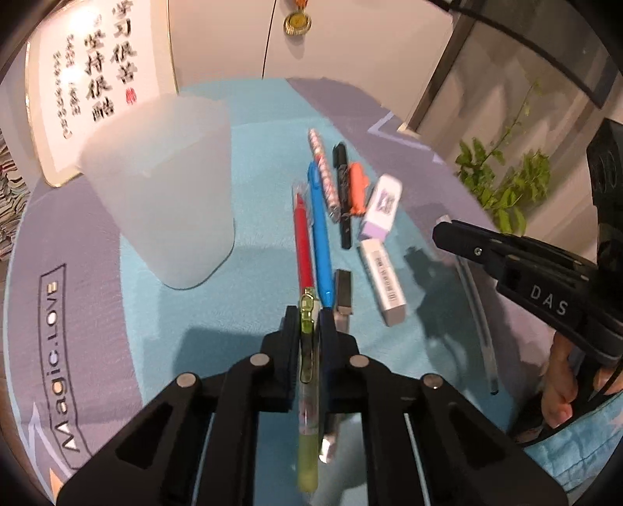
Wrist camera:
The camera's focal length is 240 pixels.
Find the distance between the long blue pen at <319, 230> and the camera. approximately 17.4 cm
Looking at this photo, is the yellow-green pen at <307, 389> or the big cloudy plastic cup farther from where the picture was taken? the yellow-green pen
Nearer to camera: the short orange marker, or the long white block eraser? the long white block eraser
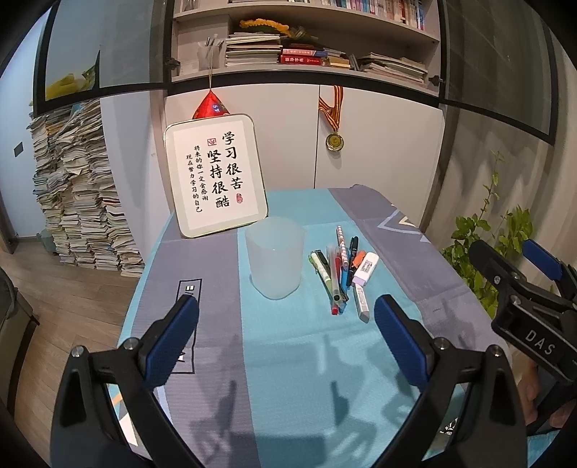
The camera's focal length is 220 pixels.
Find the distance between the grey marker and the camera. approximately 28.0 cm
Looking at this photo, is the framed calligraphy sign or the frosted translucent cup farther from where the picture was taken? the framed calligraphy sign
